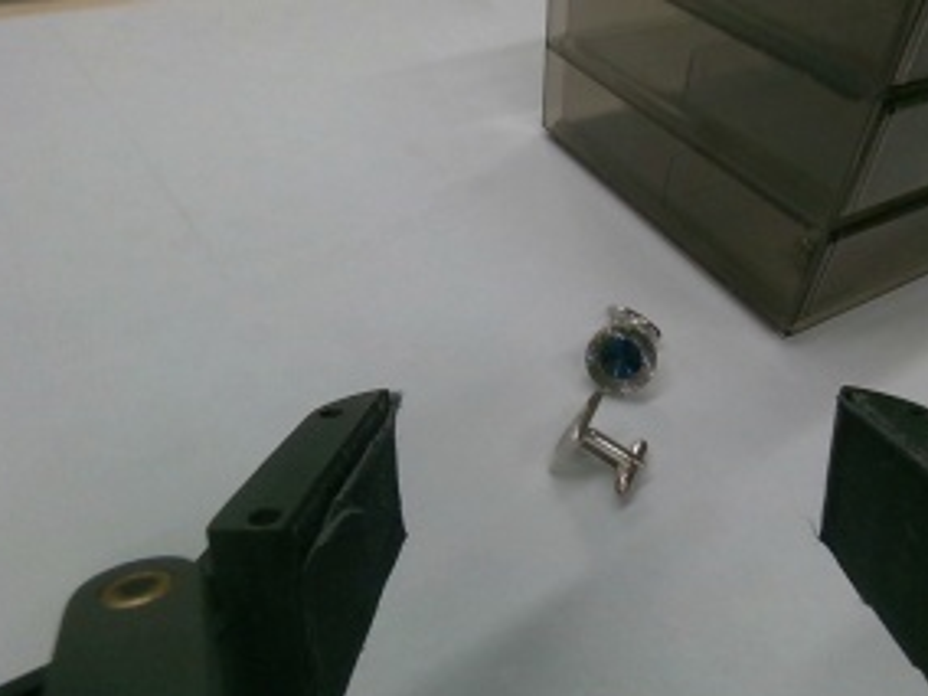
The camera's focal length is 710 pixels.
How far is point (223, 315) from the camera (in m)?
0.194
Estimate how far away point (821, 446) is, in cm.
18.0
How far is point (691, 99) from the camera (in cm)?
19.9
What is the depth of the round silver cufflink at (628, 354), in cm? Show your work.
Actual size ≈ 1.8 cm
Edges: (592, 336), (656, 369)
Apparent size = √((656 − 592)² + (369 − 336)²) = 72 px
Distance = focal length × actual size / apparent size = 710 × 1.8 / 72 = 17.8 cm
